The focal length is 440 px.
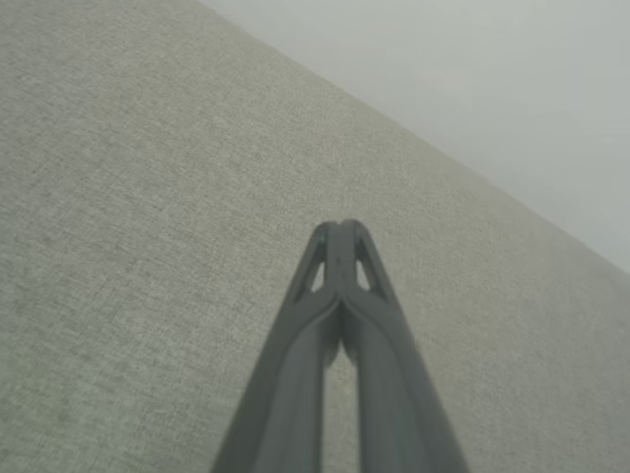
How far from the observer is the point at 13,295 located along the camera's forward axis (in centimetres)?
17.5

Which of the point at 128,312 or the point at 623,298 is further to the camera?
the point at 623,298

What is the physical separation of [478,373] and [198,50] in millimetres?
311

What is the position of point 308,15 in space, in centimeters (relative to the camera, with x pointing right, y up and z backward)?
(-0.9, 31.4, -59.8)

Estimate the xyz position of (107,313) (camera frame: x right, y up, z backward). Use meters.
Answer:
(-0.084, -0.031, -0.187)

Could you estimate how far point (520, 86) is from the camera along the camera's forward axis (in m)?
0.596

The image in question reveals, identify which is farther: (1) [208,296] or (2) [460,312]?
(2) [460,312]

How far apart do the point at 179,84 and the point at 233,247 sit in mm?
137

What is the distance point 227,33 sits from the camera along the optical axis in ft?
1.295

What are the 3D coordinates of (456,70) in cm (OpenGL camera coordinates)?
(20.6, 24.3, -60.2)

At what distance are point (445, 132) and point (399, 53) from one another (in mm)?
146

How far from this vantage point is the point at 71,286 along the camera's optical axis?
0.613 ft

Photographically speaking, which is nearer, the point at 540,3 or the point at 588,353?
the point at 588,353

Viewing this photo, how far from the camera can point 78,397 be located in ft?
0.549

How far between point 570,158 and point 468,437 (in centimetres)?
58.3

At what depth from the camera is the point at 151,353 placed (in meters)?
0.186

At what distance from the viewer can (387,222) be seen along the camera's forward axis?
1.010ft

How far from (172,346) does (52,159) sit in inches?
4.28

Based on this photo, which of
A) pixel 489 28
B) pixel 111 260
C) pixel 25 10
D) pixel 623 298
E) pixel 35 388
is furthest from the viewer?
pixel 489 28

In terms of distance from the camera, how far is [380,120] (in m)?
0.426

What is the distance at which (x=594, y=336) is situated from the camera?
1.152 feet

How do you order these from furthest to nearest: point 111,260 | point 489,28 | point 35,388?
point 489,28, point 111,260, point 35,388

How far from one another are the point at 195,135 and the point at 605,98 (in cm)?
60.3
